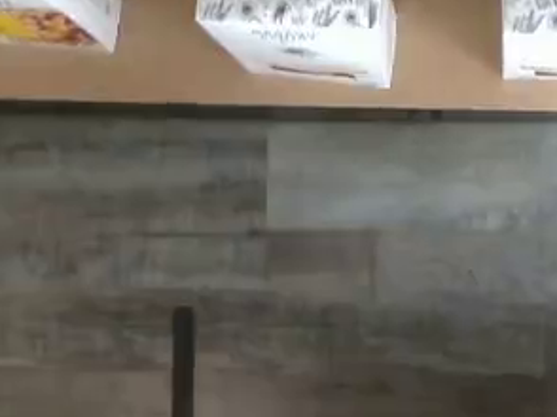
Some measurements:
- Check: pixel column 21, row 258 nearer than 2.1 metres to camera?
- yes
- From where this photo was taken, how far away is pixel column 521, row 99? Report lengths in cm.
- The camera is 93.7 centimetres from pixel column 521, row 99.
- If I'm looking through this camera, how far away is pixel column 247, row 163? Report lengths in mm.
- I'd say 1039 millimetres.
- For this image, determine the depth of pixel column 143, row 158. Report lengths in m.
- Somewhere near 1.058 metres.
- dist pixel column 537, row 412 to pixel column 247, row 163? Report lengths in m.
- I get 0.337 metres.
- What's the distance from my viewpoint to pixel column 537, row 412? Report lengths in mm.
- It's roughly 968 millimetres from the lens.
